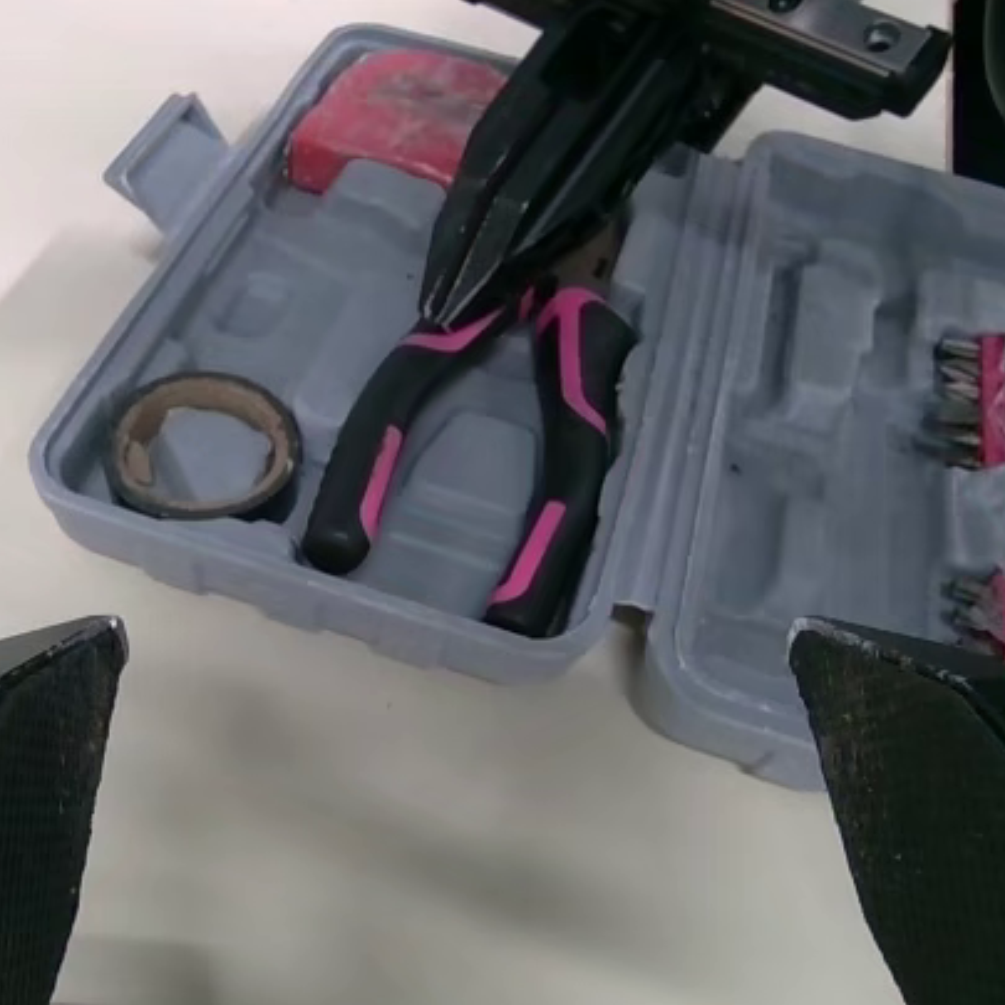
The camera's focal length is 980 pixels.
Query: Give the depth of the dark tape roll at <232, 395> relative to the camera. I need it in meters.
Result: roughly 0.219m
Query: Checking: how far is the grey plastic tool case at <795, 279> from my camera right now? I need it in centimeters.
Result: roughly 25.0cm
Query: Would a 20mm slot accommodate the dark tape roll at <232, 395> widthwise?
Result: no
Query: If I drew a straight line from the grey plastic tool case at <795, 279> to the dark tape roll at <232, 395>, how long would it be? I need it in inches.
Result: roughly 5.9in
